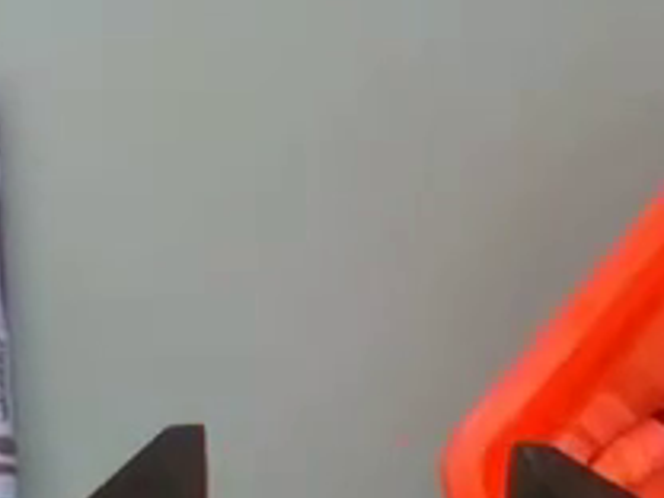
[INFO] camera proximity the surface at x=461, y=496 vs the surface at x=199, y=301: surface at x=461, y=496
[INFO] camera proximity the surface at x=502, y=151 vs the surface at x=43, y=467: surface at x=43, y=467
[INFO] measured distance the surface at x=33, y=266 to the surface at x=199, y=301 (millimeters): 31
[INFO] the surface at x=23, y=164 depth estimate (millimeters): 191
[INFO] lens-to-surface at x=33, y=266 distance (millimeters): 184
